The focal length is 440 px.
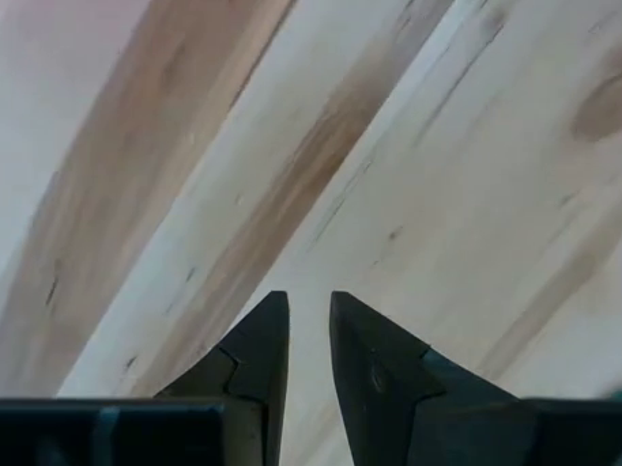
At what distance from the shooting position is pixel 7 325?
171mm

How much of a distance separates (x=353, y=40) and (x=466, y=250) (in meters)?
0.09

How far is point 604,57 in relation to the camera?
15.7cm

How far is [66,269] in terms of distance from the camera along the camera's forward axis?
16.8 cm

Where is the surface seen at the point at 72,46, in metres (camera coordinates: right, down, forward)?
(-0.087, -0.068, 0.153)

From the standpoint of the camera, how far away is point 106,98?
0.16 m

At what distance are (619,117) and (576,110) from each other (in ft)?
0.05

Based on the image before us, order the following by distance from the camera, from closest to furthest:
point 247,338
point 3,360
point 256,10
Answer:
1. point 247,338
2. point 256,10
3. point 3,360

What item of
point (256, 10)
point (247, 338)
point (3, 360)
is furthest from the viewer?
point (3, 360)

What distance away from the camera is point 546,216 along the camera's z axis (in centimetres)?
16.6

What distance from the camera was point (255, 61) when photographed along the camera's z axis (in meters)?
0.15

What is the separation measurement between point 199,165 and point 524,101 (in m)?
0.12

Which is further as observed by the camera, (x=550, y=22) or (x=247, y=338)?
(x=550, y=22)

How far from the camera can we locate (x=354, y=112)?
0.521ft

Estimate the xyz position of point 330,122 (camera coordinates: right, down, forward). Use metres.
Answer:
(0.007, -0.039, 0.159)

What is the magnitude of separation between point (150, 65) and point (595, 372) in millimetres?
203

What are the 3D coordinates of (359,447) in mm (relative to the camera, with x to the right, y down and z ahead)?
(9, 41, 84)

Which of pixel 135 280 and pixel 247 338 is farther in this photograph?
pixel 135 280

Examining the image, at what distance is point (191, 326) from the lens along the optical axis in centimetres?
17.2

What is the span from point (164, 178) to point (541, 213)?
0.455 feet

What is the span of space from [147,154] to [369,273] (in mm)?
95

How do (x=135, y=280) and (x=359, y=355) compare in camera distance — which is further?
(x=135, y=280)

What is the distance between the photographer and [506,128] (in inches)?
6.32
